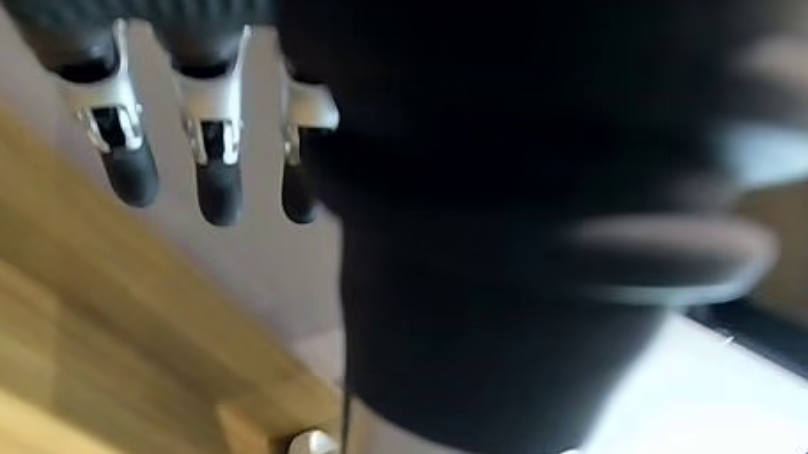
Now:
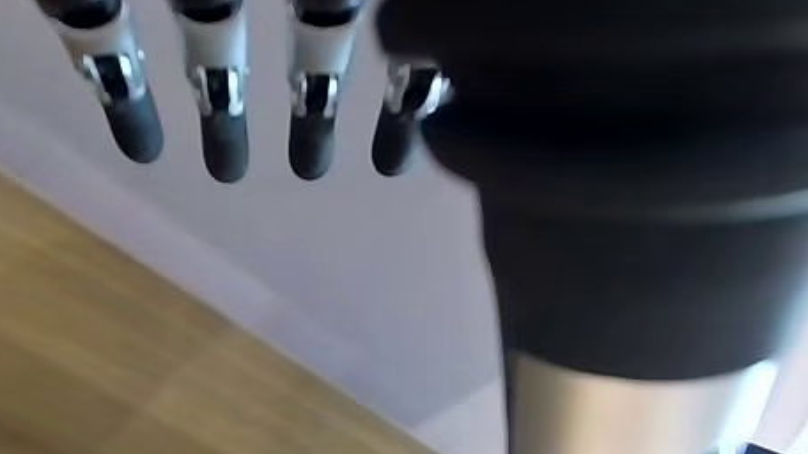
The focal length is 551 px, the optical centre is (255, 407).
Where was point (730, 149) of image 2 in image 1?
on the gripper
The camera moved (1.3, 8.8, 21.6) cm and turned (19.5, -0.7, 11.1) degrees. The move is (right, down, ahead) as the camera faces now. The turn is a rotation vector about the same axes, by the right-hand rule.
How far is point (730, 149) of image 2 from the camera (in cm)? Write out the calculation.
Match in image 1: it moves with the camera, so can't triangulate
Estimated depth ≈ 4.9 cm
